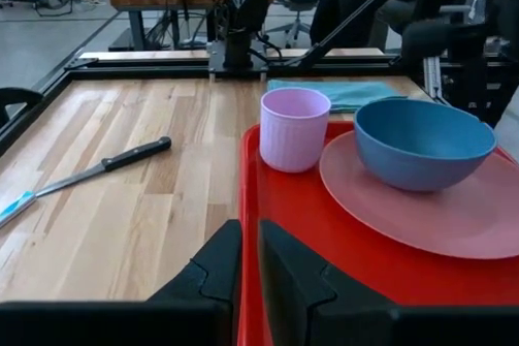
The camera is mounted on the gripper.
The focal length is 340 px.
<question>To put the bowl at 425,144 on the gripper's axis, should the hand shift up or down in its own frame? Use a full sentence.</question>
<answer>For pointing at the bowl at 425,144, the required vertical shift in the gripper frame is down.</answer>
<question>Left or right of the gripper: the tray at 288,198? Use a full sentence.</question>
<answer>Relative to the gripper, the tray at 288,198 is on the right.</answer>
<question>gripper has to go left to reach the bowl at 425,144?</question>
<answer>Nope.</answer>
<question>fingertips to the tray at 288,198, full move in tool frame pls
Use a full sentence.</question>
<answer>In the end effector's own frame, reaching the tray at 288,198 takes a move of 2.7 inches to the right, 4.2 inches down and 11.1 inches forward.</answer>
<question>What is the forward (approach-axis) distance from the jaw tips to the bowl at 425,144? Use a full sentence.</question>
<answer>The remaining forward travel before the fingers are even with the bowl at 425,144 is 13.6 inches.</answer>
